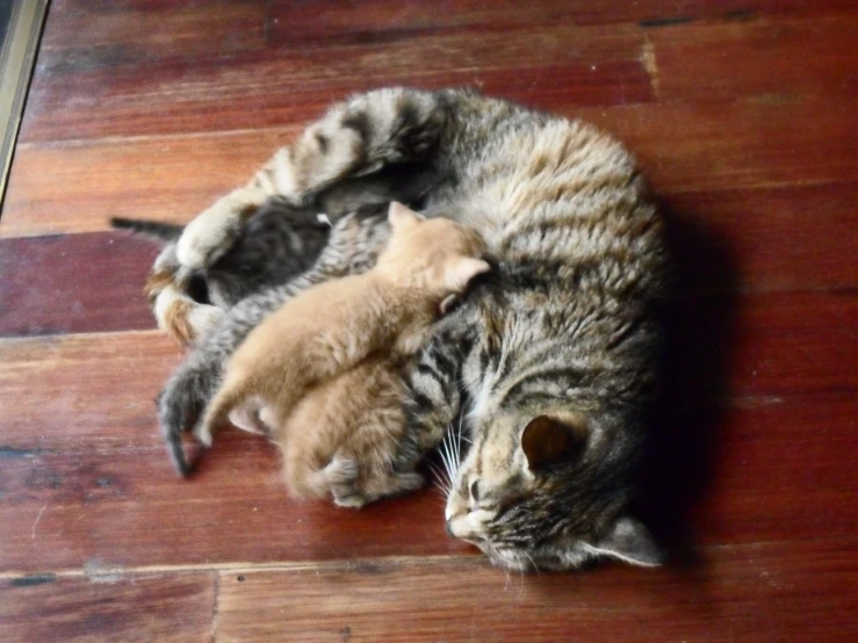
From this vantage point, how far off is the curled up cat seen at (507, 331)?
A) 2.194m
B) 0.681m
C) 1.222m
B)

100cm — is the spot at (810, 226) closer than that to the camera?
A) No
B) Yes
B)

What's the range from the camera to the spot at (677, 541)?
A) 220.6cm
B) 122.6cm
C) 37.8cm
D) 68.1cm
D)

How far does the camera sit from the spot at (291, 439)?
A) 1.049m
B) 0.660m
B)

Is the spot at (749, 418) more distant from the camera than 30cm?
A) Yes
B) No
A)

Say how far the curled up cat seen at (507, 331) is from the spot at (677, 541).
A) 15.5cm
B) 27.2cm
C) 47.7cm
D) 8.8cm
A)

